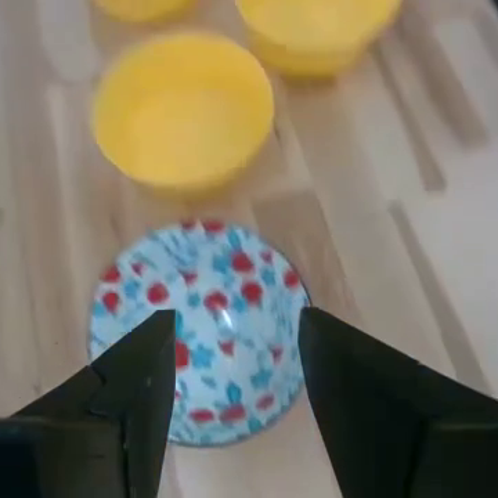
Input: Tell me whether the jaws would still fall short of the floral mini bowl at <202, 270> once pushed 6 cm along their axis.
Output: Yes
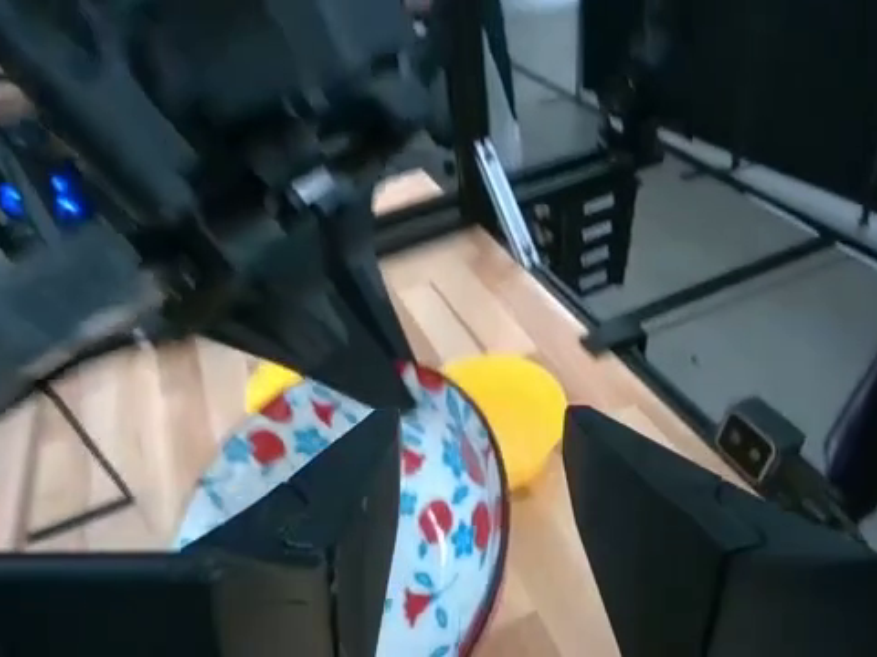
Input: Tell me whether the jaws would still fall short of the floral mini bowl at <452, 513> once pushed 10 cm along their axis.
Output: No
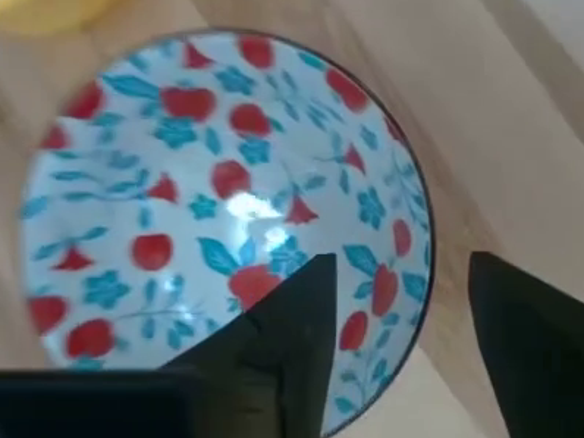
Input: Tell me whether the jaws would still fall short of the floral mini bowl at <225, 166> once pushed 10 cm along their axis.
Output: No
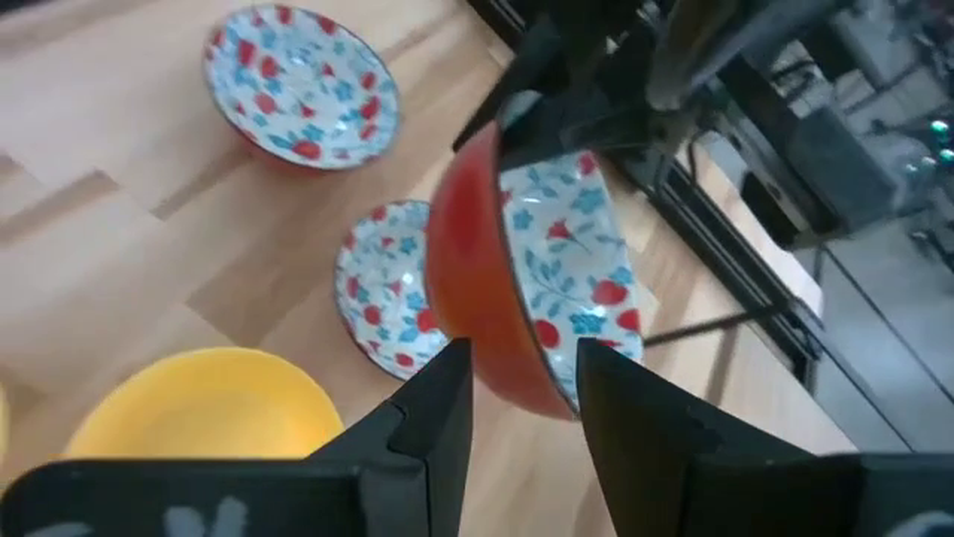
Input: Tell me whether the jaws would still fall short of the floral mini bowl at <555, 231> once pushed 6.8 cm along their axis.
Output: Yes
